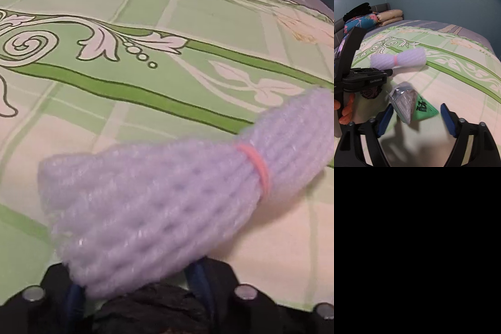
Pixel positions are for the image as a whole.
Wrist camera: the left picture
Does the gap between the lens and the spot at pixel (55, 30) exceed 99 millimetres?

yep

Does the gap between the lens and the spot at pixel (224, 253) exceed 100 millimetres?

yep

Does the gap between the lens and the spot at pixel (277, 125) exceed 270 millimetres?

nope

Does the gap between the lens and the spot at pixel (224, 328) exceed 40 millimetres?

yep

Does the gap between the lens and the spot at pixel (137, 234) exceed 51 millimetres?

yep

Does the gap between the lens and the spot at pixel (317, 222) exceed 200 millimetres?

nope

